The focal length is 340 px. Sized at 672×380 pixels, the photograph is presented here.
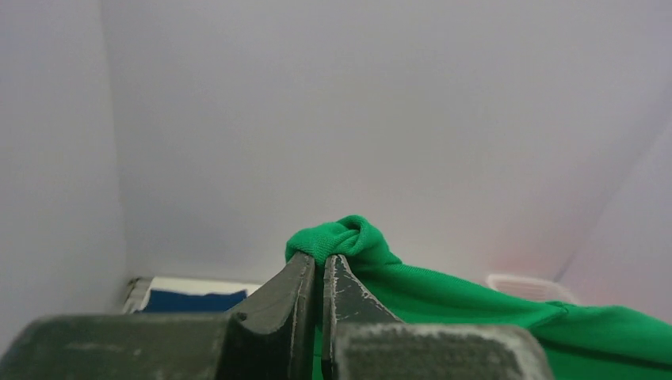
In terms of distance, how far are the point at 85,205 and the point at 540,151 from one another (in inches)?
37.52

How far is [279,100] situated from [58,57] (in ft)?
1.111

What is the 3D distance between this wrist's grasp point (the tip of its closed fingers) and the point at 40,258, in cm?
55.5

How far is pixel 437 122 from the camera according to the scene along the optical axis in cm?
73.0

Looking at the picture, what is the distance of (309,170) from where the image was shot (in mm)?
754

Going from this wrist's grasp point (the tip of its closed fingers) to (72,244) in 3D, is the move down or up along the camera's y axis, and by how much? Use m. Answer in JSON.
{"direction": "down", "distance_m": 0.062}

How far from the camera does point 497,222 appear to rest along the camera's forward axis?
2.942 ft

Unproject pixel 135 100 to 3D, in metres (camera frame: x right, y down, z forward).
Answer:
(-0.389, -0.176, 0.638)

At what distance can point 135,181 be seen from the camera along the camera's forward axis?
0.721 metres

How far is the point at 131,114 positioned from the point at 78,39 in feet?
0.524

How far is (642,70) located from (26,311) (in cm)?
120.0

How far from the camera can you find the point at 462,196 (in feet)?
2.751

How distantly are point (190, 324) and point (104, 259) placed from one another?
2.708ft

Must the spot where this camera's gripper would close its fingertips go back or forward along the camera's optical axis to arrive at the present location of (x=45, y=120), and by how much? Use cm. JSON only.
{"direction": "forward", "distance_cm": 31.5}

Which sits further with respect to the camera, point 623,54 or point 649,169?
point 649,169

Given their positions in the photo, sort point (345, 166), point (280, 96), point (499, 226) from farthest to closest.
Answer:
point (499, 226)
point (345, 166)
point (280, 96)

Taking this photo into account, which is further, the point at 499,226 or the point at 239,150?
the point at 499,226

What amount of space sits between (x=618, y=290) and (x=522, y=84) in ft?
1.934

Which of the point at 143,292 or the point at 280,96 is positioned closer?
the point at 280,96

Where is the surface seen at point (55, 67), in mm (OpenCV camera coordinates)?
(-401, -176, 472)

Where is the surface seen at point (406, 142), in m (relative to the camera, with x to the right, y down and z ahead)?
(0.142, -0.112, 0.745)

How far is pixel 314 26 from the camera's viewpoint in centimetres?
60.7

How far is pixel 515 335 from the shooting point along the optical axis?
0.033 m

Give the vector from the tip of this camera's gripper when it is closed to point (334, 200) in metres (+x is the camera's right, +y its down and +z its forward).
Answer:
(-0.008, -0.006, 0.655)

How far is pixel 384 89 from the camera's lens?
68.0 cm

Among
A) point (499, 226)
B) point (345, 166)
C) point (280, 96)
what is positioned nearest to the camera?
point (280, 96)

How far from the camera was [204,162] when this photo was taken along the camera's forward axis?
28.26 inches
